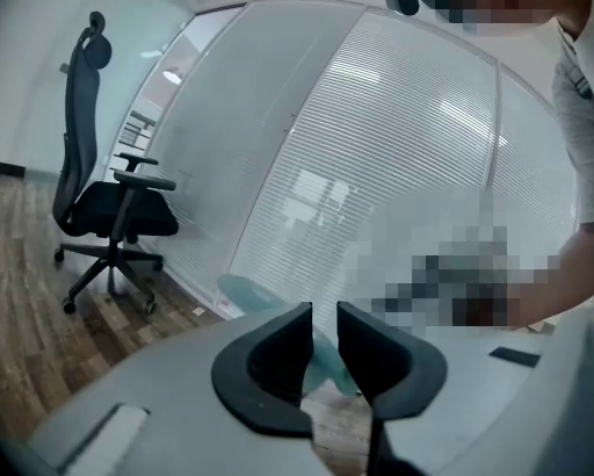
**dist the spot at column 377, row 83 to the spot at column 375, row 108? [inches]**
Around 8 inches, point to point.

**Any idea how far the spot at column 395, row 112 is from the spot at column 405, row 69? [inches]**
About 14 inches, straight-line.

**From this vantage point, how far off is the spot at column 395, row 112? [inches]**
About 28 inches from the camera.

